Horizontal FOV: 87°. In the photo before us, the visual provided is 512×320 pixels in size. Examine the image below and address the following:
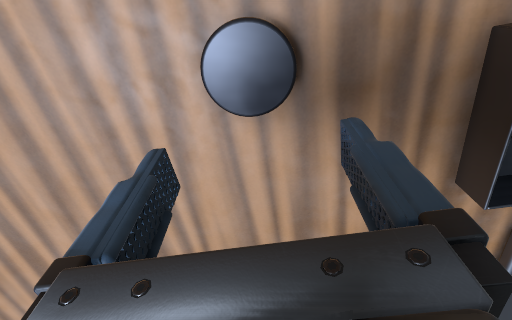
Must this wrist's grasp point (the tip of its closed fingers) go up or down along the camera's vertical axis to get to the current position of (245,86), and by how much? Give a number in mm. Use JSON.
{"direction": "up", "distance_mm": 67}

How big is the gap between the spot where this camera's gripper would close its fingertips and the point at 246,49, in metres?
0.129

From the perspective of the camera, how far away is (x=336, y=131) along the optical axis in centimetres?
32.0

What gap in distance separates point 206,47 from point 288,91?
0.084 m

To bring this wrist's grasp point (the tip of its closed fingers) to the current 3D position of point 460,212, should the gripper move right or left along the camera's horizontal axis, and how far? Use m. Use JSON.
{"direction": "right", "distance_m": 0.057}

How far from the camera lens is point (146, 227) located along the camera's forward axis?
0.118 m

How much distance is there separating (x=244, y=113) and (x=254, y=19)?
8.4 centimetres

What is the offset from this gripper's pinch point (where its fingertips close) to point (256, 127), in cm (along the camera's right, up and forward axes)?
(0.1, 3.5, 16.4)

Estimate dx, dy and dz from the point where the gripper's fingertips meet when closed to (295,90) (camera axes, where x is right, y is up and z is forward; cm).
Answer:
(4.4, 7.3, 14.2)

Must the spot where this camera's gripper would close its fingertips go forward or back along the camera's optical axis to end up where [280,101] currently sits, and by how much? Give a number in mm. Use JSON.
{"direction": "forward", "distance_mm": 112}

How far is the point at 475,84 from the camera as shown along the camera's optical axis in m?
0.291

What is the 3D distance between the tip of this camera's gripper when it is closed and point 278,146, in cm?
18.0

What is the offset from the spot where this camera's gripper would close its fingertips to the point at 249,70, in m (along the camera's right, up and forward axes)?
(-0.005, 0.080, 0.097)

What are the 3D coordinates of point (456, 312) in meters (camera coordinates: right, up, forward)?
(0.035, -0.026, 0.047)

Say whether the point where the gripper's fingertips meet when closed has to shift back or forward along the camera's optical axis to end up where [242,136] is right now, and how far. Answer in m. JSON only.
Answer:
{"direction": "forward", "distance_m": 0.170}

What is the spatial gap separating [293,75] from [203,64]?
83 mm

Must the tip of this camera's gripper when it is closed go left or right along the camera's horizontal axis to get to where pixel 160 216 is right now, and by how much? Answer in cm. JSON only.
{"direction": "left", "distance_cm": 4.6}

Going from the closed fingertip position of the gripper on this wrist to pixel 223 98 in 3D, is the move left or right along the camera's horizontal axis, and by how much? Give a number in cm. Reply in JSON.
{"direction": "left", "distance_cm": 3.1}

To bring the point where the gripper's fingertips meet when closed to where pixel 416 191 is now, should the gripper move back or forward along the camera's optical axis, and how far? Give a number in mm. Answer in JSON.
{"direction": "back", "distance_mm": 67}

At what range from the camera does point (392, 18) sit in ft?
0.851
